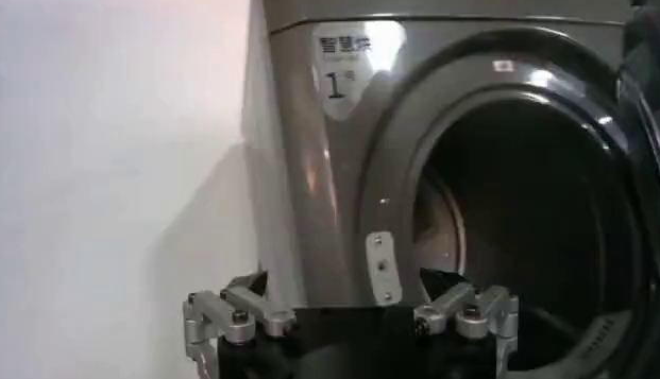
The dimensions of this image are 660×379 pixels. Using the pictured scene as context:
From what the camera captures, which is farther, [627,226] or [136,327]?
[136,327]

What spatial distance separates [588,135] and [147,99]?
3.706 ft

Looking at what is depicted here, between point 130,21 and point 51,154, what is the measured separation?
46.0 centimetres

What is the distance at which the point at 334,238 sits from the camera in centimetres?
39.6

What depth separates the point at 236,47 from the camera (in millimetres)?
1157

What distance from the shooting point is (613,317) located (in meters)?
0.535

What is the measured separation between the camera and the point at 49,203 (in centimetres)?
98.3

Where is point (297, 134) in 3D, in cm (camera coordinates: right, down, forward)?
(-3.9, -6.5, 41.6)

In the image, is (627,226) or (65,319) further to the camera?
(65,319)

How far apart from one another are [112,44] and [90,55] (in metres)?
0.070

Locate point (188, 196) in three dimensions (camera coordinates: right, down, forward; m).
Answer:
(-0.441, 0.023, 1.095)

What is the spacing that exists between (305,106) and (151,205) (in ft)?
2.757

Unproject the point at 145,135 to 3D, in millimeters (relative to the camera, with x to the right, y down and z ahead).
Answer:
(-568, -166, 1077)

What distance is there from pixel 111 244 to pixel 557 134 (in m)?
1.142

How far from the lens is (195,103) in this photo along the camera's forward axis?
3.678ft

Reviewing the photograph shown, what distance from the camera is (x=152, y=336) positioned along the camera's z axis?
101.5 centimetres

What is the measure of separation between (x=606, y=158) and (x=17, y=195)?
1.364 m

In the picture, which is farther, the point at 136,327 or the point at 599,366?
the point at 136,327

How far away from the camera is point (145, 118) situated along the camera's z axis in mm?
1081

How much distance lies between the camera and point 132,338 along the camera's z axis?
998mm

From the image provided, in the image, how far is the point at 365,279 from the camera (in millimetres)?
403
